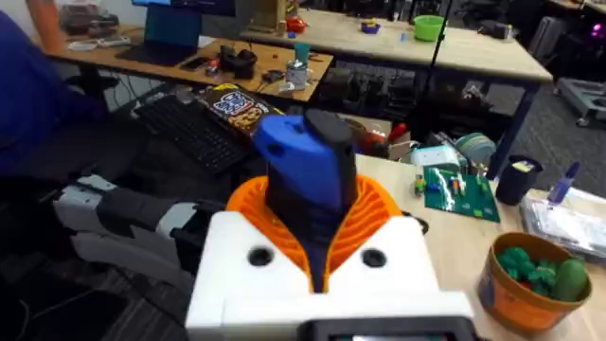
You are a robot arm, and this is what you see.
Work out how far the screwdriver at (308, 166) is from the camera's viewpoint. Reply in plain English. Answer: Estimated at 0.15m.
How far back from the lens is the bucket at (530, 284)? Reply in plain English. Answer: I'd say 0.54m.
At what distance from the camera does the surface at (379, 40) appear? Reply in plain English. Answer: It's 2.37m away.
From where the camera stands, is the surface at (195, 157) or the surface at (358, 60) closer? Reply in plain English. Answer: Looks like the surface at (195, 157).
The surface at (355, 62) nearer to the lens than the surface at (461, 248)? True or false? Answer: false
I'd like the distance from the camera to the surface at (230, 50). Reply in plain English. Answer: That's 1.72m.
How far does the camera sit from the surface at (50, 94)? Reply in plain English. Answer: It's about 1.63m away.
